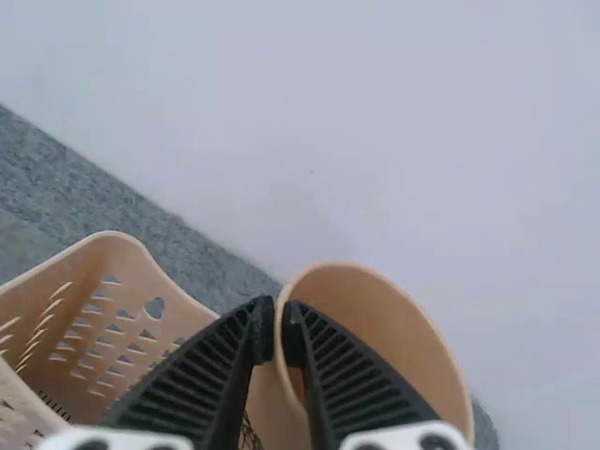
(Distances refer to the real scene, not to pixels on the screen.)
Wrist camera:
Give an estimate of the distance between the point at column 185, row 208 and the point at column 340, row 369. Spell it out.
Three hundred seventy-six millimetres
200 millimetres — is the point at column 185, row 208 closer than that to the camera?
No
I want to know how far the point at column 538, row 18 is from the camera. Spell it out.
Three hundred sixteen millimetres
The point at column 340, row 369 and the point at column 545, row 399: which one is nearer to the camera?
The point at column 340, row 369
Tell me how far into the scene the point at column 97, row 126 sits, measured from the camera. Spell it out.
Three hundred ninety-nine millimetres
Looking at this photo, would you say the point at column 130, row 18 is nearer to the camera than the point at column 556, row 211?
Yes
